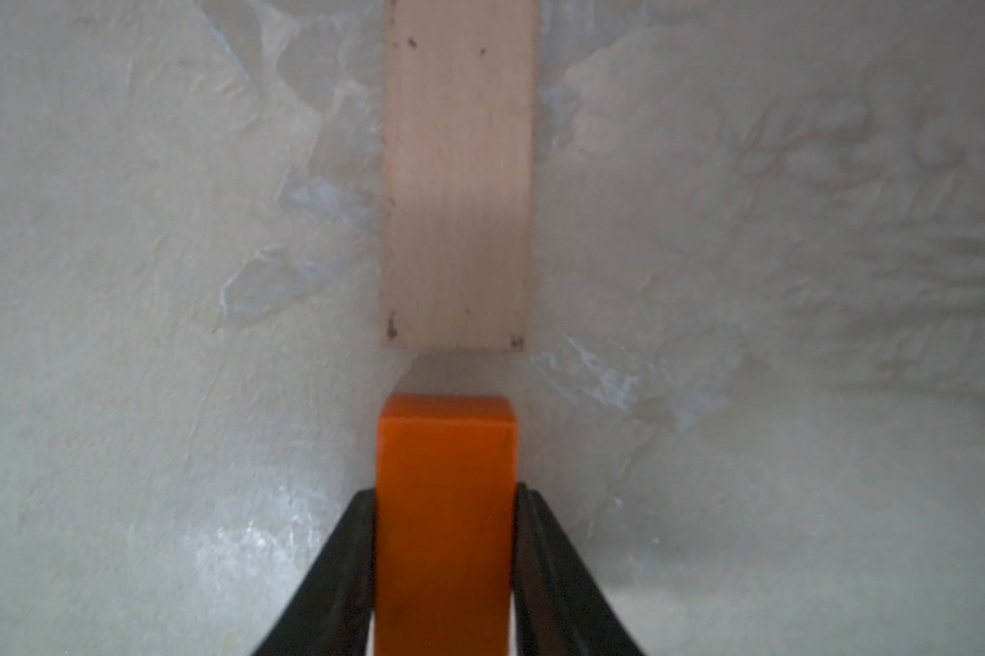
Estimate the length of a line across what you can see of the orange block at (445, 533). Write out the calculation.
True size: about 2.7 cm
Opposite edges: (376, 531), (512, 535)
Size in the image = sqrt((512 - 376)^2 + (535 - 531)^2) = 136 px
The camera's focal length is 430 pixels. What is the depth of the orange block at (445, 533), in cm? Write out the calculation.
Depth = focal length * true size / size in the image = 430 * 2.7 / 136 = 8.5 cm
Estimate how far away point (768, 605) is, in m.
0.102
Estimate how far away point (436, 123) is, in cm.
8.5
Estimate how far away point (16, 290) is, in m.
0.103
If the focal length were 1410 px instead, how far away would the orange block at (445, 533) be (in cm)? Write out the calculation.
Depth = focal length * true size / size in the image = 1410 * 2.7 / 136 = 28.0 cm
